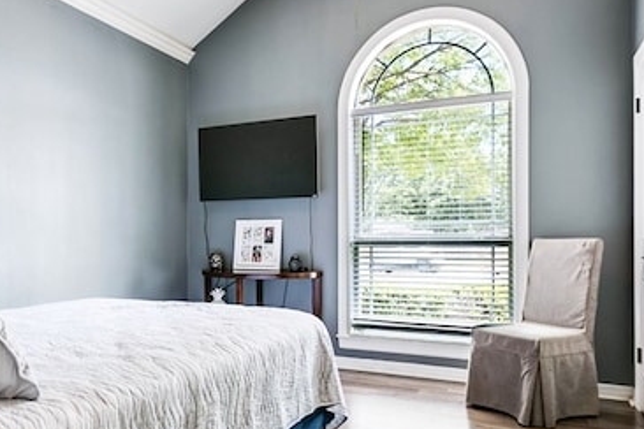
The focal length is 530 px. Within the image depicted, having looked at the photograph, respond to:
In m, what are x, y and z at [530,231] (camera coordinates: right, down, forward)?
(1.43, 0.12, 3.85)

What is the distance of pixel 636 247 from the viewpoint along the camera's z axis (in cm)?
353

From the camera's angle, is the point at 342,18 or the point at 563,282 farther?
the point at 342,18

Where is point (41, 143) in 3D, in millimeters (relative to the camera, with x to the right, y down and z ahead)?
(-1850, -469, 3334)

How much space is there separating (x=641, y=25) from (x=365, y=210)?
6.92 ft

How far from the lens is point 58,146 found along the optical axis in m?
3.48

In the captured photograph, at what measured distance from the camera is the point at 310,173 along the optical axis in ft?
14.3

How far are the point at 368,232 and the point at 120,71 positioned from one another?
2353mm

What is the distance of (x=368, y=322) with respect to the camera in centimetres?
431

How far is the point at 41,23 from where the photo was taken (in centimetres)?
337

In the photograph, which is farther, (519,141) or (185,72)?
(185,72)

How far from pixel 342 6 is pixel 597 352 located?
3185mm

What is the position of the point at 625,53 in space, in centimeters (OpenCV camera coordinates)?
(194, -103, 371)

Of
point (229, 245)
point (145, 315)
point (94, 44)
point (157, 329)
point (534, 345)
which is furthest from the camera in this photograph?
point (229, 245)

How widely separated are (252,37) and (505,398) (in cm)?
349

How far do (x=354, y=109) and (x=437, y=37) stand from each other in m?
0.81

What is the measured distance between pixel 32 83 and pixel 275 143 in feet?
6.23

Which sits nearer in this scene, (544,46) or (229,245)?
(544,46)

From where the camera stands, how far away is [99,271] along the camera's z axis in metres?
3.80

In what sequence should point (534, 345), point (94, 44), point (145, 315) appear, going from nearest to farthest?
point (145, 315), point (534, 345), point (94, 44)

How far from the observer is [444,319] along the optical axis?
13.5 feet

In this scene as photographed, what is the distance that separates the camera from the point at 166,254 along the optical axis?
15.0 feet

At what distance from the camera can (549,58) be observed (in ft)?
12.7
